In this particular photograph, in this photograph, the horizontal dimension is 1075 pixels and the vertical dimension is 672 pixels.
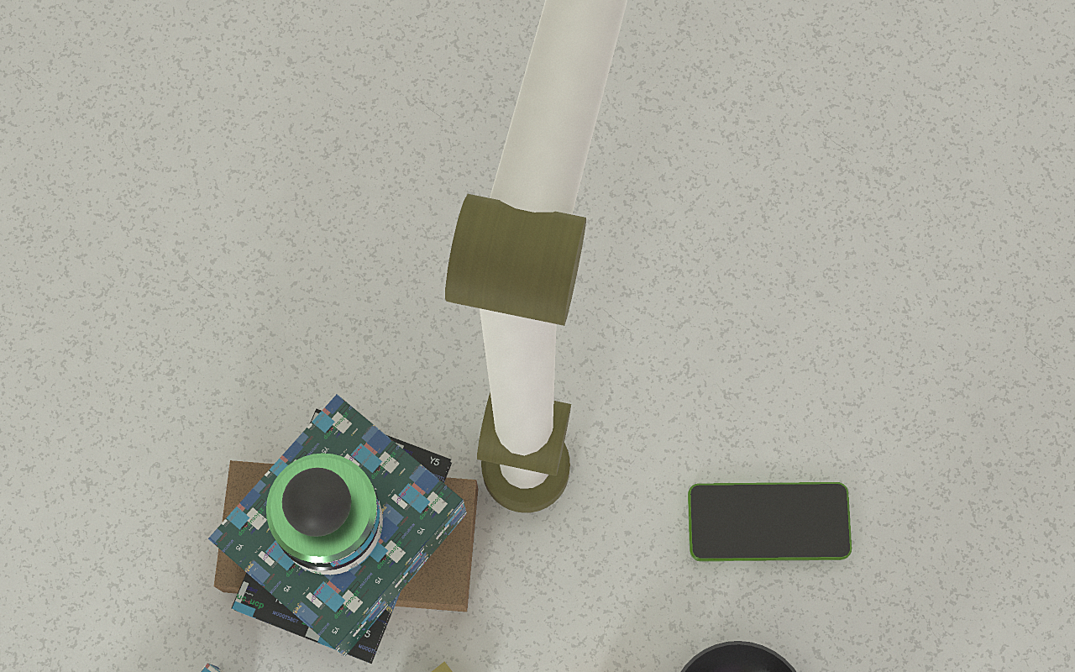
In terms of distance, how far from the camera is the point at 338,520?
1240mm

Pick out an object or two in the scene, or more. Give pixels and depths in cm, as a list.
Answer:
- ball (317,501): 122.8 cm

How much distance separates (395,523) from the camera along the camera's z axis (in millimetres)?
1345

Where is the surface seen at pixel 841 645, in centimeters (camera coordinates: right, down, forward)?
(26.6, 27.0, 145.4)

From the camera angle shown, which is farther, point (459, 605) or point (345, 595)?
point (459, 605)

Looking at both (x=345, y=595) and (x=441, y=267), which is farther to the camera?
(x=441, y=267)

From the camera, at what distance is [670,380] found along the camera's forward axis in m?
1.517

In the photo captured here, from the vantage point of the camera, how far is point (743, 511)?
1477mm

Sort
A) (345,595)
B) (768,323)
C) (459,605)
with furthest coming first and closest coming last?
(768,323) → (459,605) → (345,595)

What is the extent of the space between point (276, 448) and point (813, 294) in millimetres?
510

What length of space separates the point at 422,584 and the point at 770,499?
31.7 cm

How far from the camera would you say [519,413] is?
1.162 meters

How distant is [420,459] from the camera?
4.702ft

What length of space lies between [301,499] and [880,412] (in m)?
0.562

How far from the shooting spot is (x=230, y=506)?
4.721 ft

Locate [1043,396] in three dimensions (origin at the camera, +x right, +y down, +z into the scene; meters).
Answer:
(0.459, 0.054, 1.513)

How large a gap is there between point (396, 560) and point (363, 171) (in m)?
0.411

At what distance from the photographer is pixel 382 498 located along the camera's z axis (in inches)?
53.18
